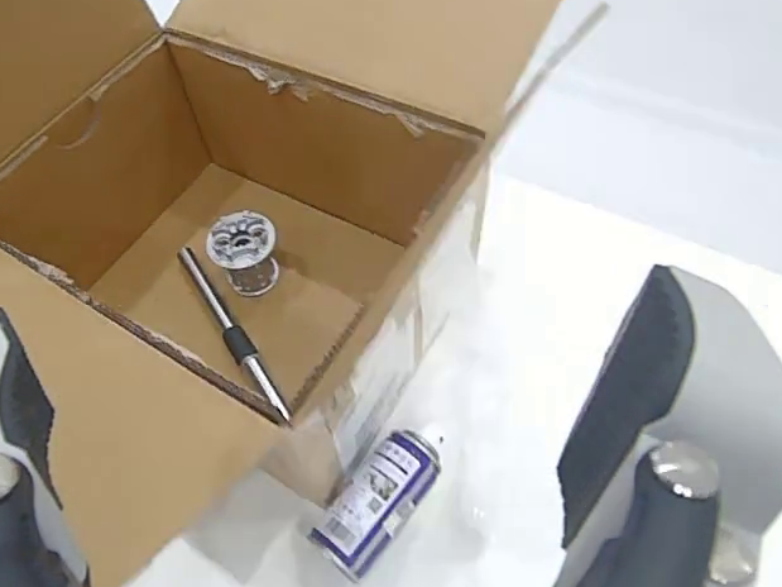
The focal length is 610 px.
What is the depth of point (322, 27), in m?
0.456
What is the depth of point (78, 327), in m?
0.335
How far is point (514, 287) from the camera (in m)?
0.506
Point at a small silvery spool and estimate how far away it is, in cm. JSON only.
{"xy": [244, 244], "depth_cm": 50.4}
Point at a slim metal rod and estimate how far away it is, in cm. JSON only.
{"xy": [233, 337], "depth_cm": 48.7}
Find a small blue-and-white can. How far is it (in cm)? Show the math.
Pixel: (378, 495)
Opposite edges: (332, 560), (425, 437)
Apparent size = √((425 - 332)² + (560 - 437)²) = 154 px
Actual size ≈ 9.5 cm
Depth = focal length × actual size / apparent size = 610 × 9.5 / 154 = 37.6 cm
